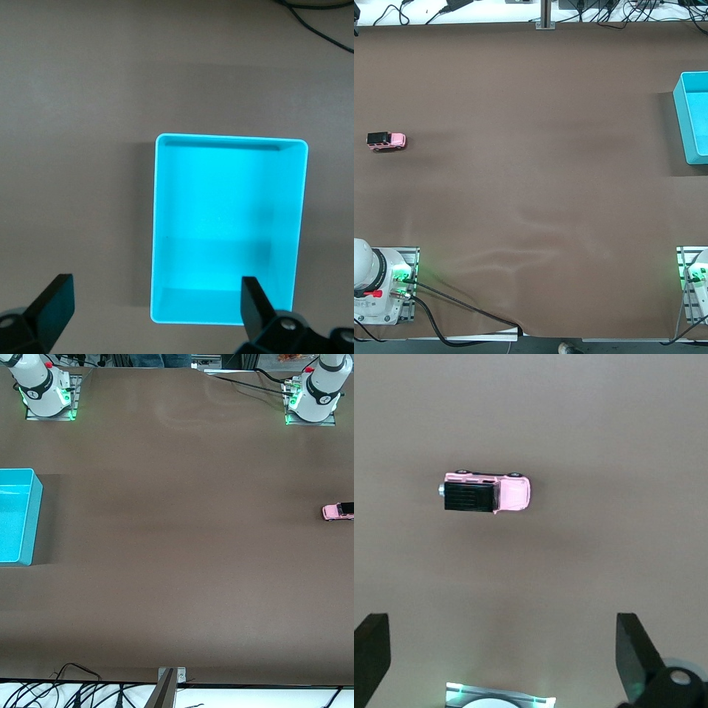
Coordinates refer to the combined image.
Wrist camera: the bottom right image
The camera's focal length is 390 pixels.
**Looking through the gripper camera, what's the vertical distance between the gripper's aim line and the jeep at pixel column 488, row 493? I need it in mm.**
up: 3 mm

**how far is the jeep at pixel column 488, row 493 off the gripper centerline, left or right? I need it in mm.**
left: 46 mm

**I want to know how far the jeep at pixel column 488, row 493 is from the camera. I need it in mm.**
about 545 mm

